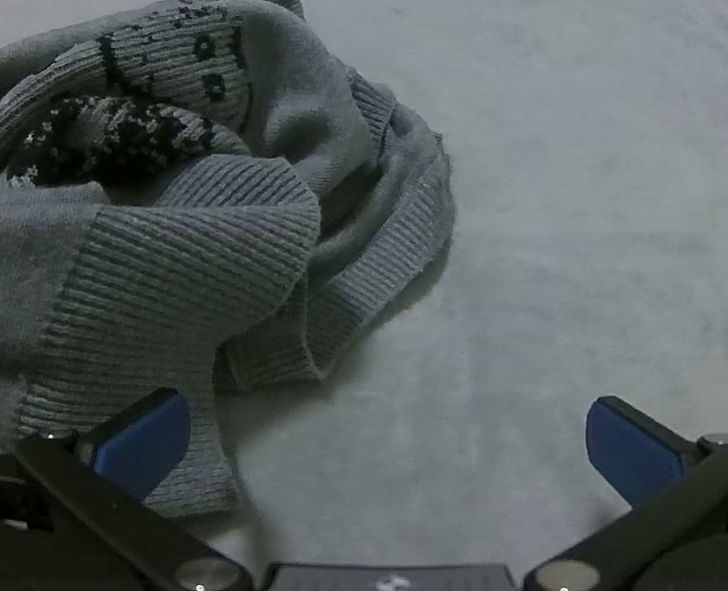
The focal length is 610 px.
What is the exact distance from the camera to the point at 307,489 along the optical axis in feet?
0.542

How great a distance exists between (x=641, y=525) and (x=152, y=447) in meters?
0.083

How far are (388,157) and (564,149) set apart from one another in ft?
0.268

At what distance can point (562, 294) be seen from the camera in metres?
0.202

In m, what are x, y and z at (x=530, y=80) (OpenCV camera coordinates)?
(0.079, -0.102, 0.271)

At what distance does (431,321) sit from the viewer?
19.6 centimetres

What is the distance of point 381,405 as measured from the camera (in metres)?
0.180

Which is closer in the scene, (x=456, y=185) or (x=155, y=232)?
(x=155, y=232)

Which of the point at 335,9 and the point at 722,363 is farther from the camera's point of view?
the point at 335,9

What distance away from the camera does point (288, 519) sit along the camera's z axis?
0.524 ft

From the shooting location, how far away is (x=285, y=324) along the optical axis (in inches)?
6.83

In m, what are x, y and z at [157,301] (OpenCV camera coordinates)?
(-0.046, 0.002, 0.131)

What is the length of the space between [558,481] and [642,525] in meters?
0.105

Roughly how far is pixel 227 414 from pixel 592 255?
13.8cm

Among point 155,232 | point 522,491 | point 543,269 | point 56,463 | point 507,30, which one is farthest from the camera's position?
point 507,30

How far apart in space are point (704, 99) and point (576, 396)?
19.6 cm

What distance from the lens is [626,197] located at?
0.756 ft

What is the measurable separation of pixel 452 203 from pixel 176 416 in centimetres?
14.0

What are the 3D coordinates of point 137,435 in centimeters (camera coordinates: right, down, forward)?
(-4.0, 2.5, 10.2)

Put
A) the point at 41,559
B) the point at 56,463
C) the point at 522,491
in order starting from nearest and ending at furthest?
the point at 41,559 → the point at 56,463 → the point at 522,491

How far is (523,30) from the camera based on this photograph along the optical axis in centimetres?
29.6

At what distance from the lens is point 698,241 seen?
0.717 ft

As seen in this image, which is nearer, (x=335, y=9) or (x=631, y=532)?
(x=631, y=532)
